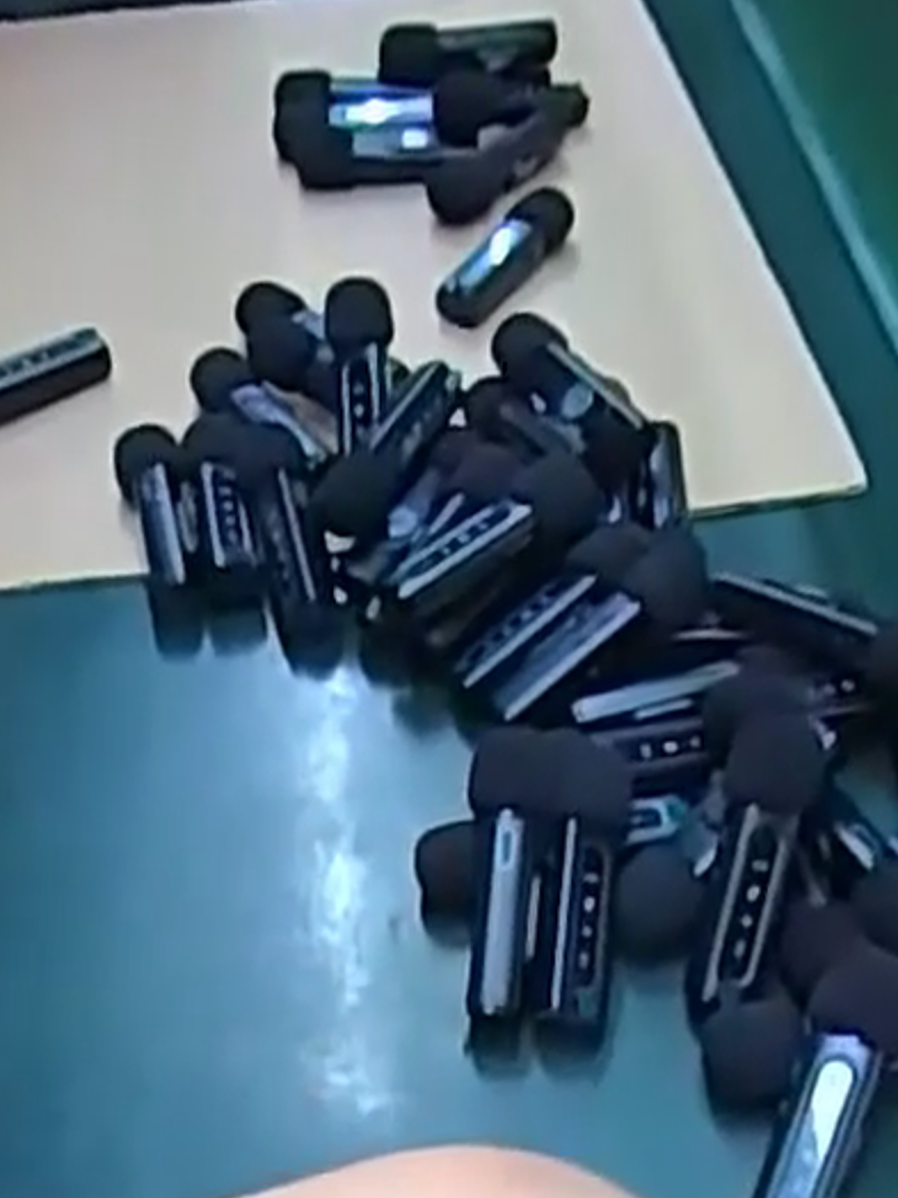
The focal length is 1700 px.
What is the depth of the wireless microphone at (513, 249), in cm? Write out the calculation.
Edges: (567, 196), (444, 320)
Real size across the line of sight ~ 5.7 cm
Size in the image = sqrt((567 - 444)**2 + (320 - 196)**2) = 175 px
Distance from the camera = focal length * real size / size in the image = 1700 * 5.7 / 175 = 55.4 cm
